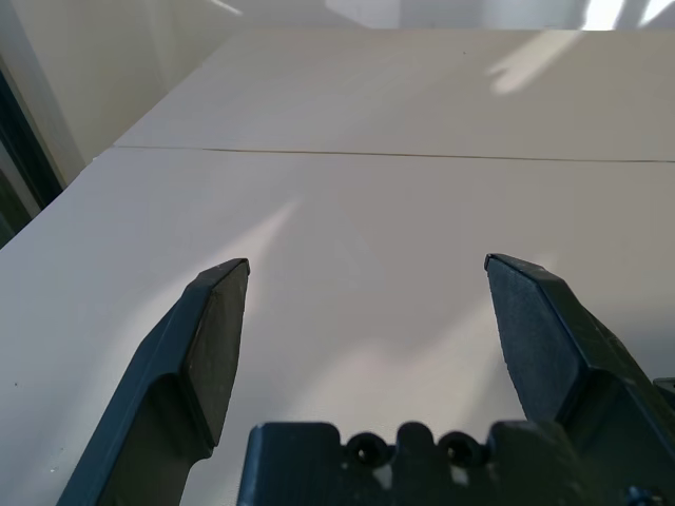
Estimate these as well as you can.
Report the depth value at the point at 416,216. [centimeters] 30 cm from the camera.
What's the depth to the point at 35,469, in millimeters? Its depth is about 174 mm.
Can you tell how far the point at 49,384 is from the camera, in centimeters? About 21 cm.
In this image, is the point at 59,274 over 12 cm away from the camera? Yes.
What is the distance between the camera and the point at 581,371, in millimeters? Approximately 76 mm.
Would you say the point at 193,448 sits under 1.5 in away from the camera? No.
